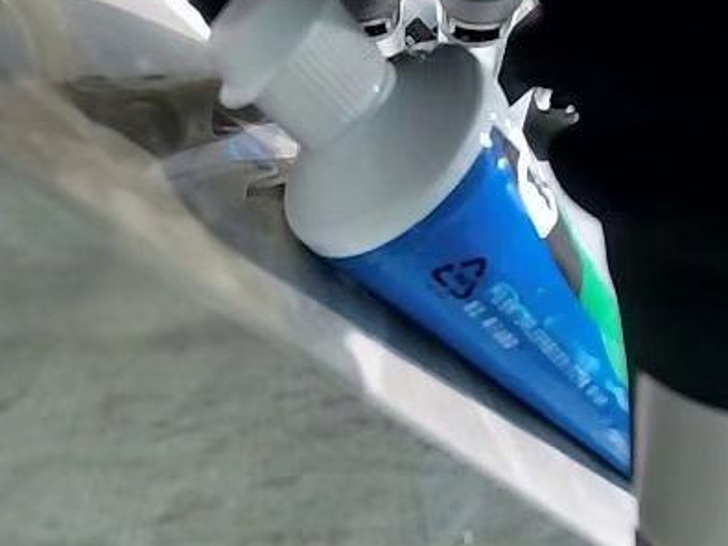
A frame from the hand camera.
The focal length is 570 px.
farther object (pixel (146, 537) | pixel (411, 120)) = pixel (146, 537)
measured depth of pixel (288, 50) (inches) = 3.8
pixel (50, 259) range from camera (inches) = 4.2
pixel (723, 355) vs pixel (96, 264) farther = pixel (96, 264)
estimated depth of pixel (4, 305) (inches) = 4.3
